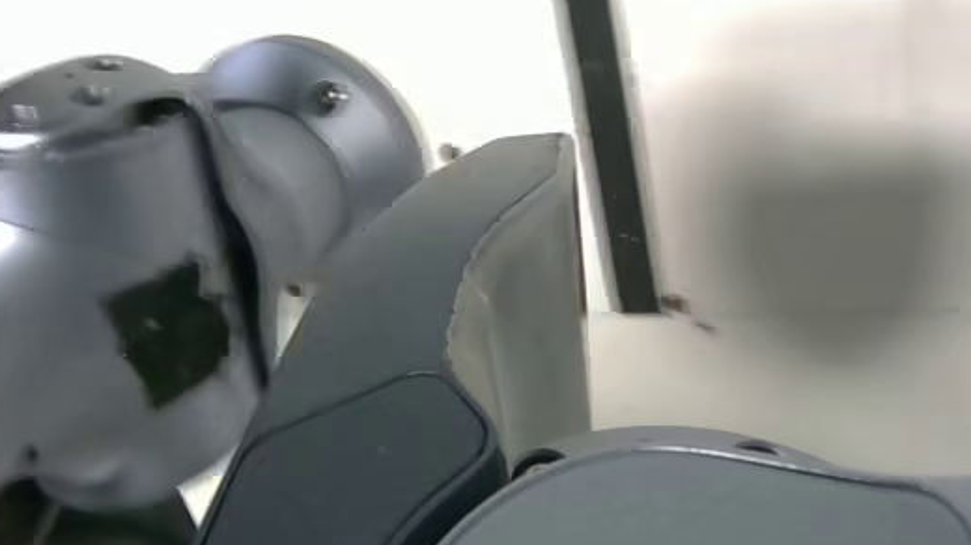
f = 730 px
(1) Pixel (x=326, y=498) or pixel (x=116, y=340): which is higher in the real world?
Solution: It's pixel (x=326, y=498).
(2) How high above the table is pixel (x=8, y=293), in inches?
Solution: Its height is 5.4 inches.
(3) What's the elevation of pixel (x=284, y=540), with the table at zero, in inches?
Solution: Its height is 8.2 inches.
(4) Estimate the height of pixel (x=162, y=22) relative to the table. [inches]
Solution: It's 0.0 inches up.
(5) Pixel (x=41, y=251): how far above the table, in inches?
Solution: Its height is 5.0 inches.
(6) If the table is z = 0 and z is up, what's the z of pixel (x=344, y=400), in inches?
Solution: Its height is 7.6 inches.
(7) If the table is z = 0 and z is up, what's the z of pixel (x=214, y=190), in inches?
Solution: Its height is 3.4 inches.
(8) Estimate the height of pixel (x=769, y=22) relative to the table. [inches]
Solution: It's 0.0 inches up.
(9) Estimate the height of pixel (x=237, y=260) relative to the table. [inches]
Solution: Its height is 3.3 inches.
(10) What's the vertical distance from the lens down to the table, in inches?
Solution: It's 9.6 inches up.
